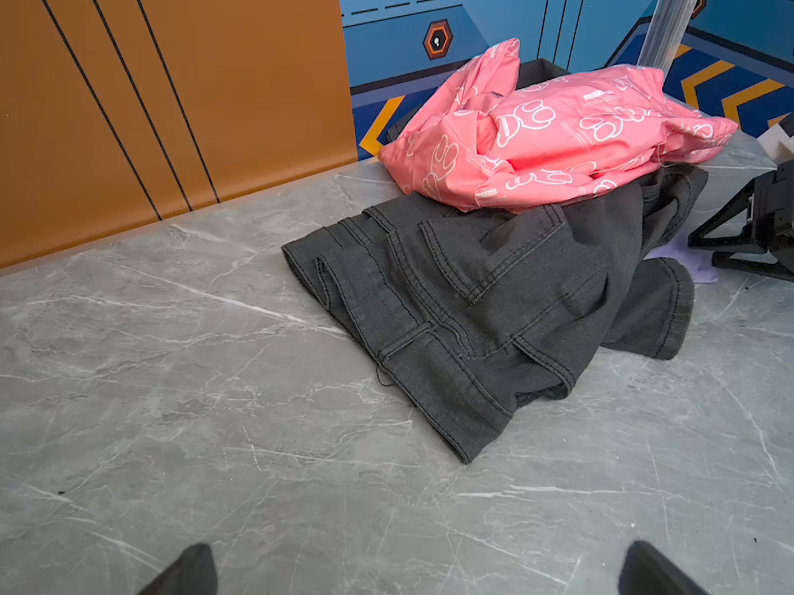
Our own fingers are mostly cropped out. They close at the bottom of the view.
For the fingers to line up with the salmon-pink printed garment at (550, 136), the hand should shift 0.131 m to the right.
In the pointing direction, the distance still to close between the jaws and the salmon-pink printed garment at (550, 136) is 0.390 m.
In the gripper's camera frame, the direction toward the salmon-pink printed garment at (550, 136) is up.
